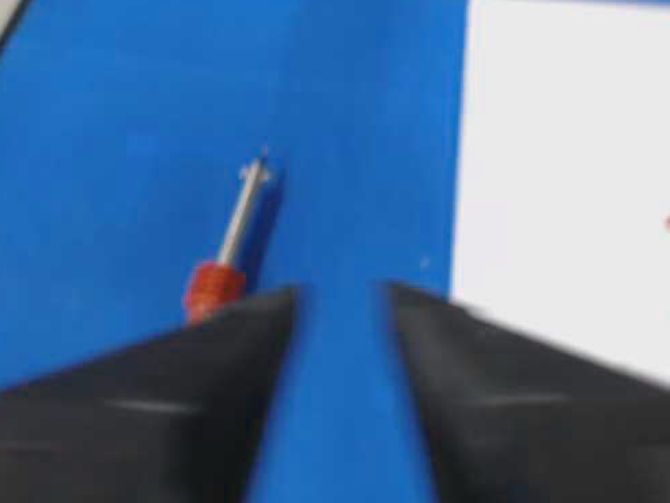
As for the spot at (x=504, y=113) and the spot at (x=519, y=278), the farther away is the spot at (x=504, y=113).
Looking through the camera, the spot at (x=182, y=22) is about 17 inches away.
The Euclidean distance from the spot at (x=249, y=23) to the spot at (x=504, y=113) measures 5 inches.
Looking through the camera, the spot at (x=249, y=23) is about 17 inches away.
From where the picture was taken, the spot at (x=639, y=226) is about 13 inches away.
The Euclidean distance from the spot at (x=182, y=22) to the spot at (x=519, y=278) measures 9 inches.
